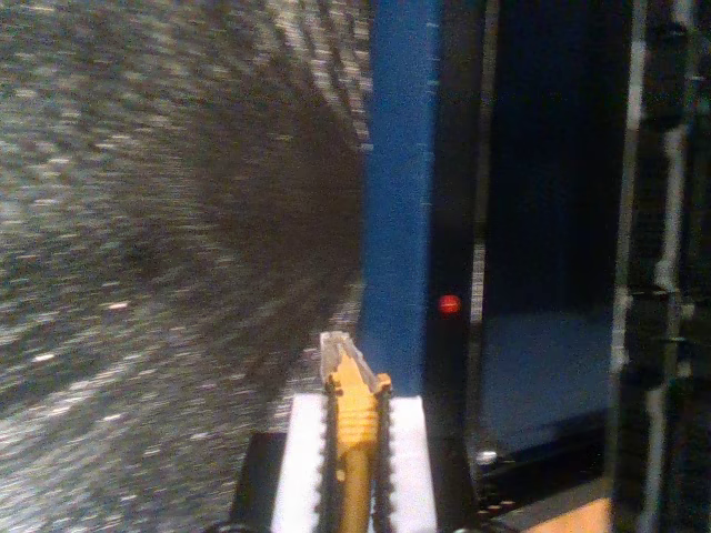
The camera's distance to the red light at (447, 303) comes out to 15.8 inches.
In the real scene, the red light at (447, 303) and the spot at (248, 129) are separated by 6.6 inches, point to point.
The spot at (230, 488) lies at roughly 12.0 inches from the camera.
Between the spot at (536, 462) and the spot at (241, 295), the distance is 10.9 inches.
